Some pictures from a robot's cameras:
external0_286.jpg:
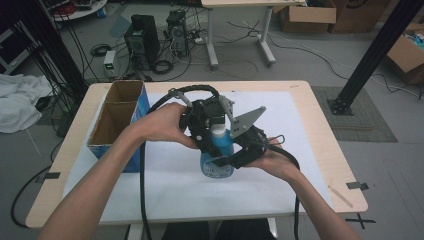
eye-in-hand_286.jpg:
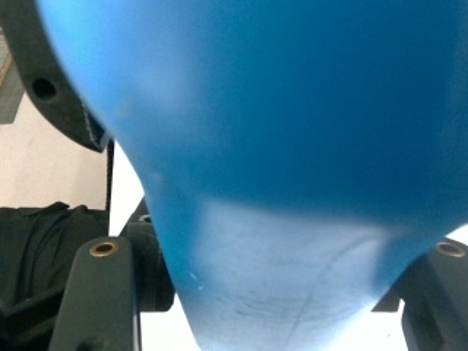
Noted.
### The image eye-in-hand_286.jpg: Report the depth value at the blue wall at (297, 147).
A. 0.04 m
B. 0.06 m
A.

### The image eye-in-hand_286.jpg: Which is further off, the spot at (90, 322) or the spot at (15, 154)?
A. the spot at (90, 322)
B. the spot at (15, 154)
B.

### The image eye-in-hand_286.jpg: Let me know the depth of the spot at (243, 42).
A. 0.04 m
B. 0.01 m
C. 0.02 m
A.

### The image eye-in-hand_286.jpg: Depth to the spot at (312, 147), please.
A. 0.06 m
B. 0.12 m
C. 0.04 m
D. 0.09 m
C.

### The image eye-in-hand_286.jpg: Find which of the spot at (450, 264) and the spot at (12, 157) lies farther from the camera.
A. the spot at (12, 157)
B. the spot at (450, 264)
A.

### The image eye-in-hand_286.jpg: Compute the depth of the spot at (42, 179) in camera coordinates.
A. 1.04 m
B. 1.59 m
A.

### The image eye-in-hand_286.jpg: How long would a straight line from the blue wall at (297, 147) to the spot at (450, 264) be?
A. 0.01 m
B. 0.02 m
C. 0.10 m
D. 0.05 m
D.

